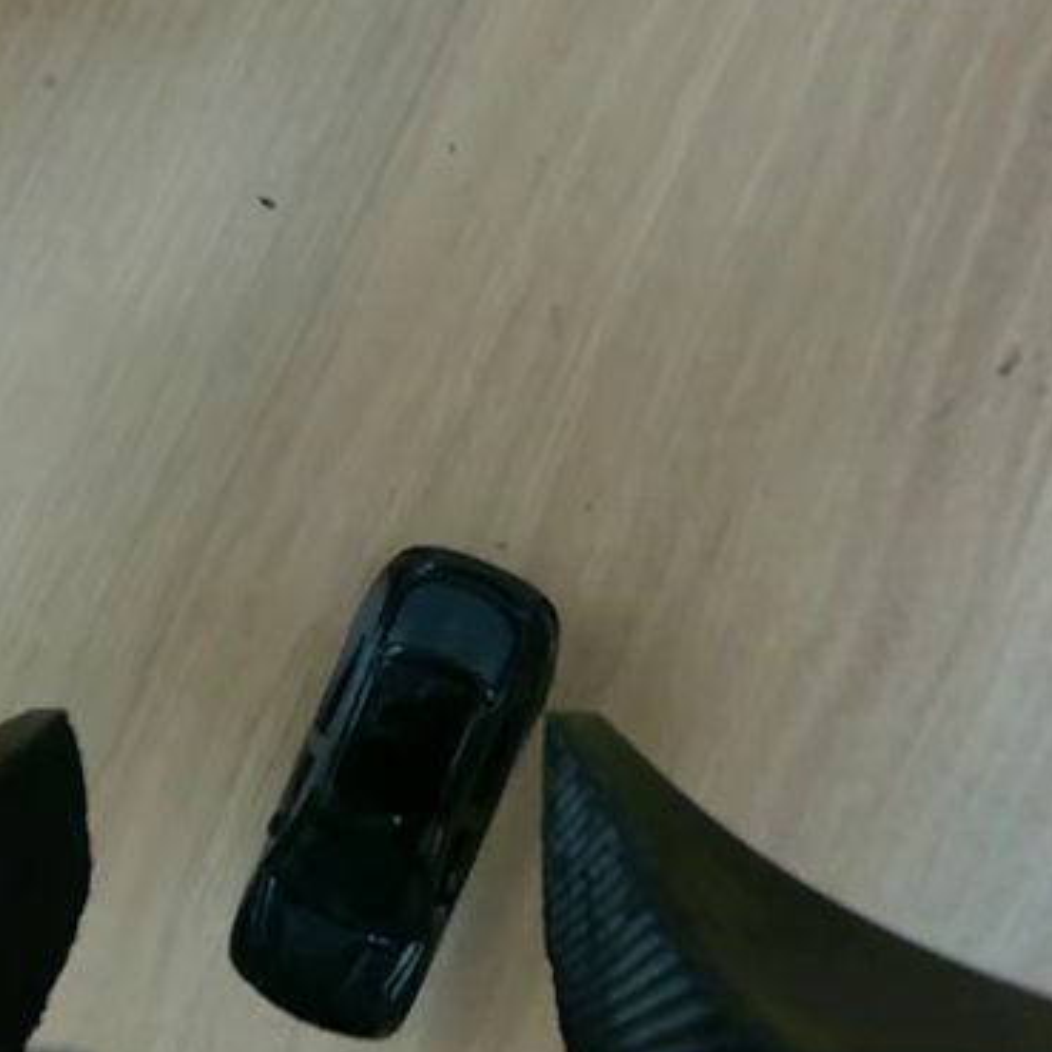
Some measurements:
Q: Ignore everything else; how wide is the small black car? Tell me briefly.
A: The width across the small black car works out to 2.7 centimeters.
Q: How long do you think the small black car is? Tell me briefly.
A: The span of the small black car along its longest direction is 6.6 centimeters.
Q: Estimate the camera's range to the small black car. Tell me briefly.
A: The small black car appears at a camera distance of 14.6 centimeters.
